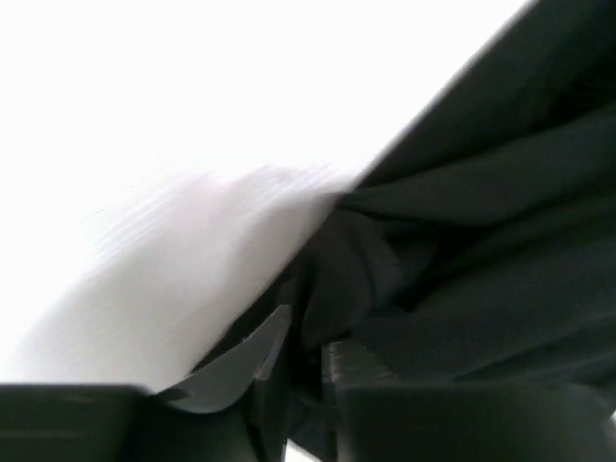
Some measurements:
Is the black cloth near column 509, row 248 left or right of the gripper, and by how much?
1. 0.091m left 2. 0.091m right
2.
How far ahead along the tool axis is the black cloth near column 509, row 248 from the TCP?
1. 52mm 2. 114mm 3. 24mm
1.
